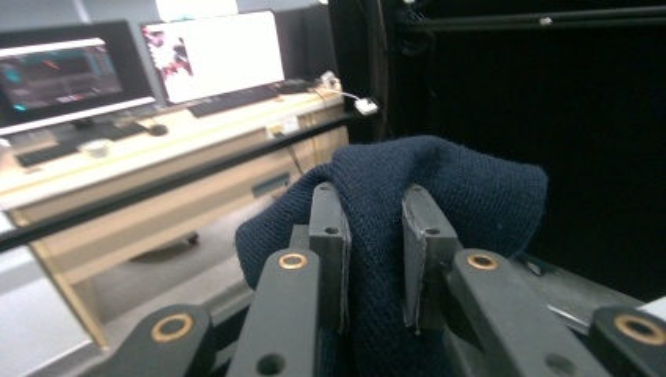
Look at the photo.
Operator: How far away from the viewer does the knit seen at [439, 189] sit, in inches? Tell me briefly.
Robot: The distance from the camera to the knit seen at [439, 189] is 4.3 in.
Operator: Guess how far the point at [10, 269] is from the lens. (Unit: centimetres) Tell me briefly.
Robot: The estimated depth of the point at [10, 269] from the camera is 110.4 cm.
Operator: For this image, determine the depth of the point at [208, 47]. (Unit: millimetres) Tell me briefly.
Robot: The camera is separated from the point at [208, 47] by 1619 mm.
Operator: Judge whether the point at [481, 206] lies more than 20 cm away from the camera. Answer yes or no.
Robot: no
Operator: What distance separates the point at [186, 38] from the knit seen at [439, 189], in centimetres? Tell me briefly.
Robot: The estimated distance from the knit seen at [439, 189] to the point at [186, 38] is 174.4 cm.
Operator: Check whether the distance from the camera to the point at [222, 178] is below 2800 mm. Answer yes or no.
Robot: yes
